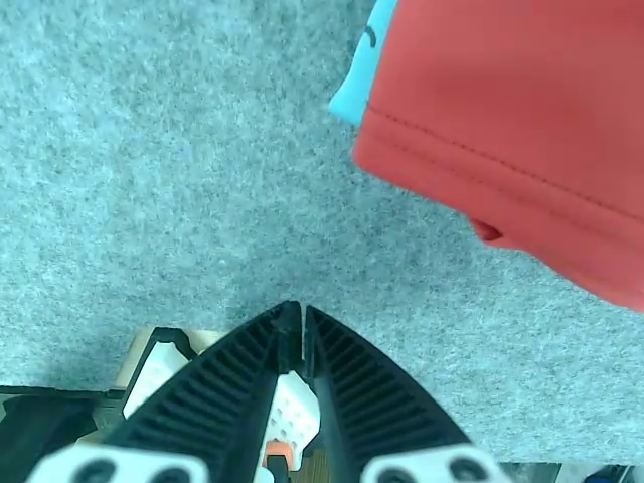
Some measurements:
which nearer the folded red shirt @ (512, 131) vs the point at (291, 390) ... the folded red shirt @ (512, 131)
